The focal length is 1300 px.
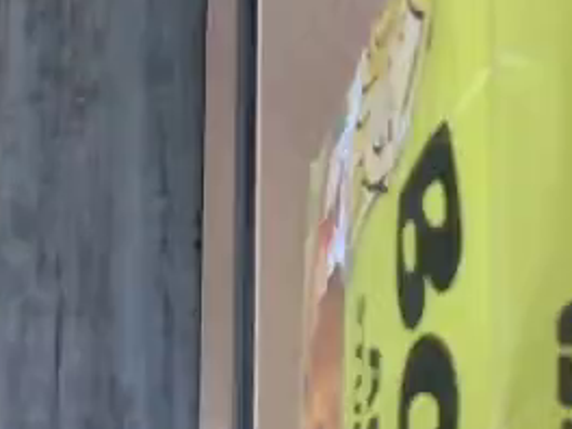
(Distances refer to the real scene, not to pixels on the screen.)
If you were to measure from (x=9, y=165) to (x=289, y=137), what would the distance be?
0.776 m

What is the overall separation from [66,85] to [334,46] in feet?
2.583

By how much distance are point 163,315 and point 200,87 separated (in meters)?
0.192

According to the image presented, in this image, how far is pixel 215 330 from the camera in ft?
3.084

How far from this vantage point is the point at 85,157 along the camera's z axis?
1.041 meters

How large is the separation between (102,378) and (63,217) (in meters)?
0.131

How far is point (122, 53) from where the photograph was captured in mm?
1069

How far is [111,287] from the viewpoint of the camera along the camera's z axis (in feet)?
3.321

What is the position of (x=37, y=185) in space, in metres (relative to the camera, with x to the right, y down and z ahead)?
(-0.196, -0.023, 1.031)

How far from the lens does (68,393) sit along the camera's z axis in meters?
0.986

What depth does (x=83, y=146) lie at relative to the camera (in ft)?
3.423

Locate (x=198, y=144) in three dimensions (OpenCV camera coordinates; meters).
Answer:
(-0.071, -0.057, 1.053)

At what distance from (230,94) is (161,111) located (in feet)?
0.309

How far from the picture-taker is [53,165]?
3.400 feet

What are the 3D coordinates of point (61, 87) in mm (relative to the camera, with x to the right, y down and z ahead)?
(-182, -103, 1056)

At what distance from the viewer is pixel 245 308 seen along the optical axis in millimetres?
290

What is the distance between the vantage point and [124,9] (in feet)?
3.545
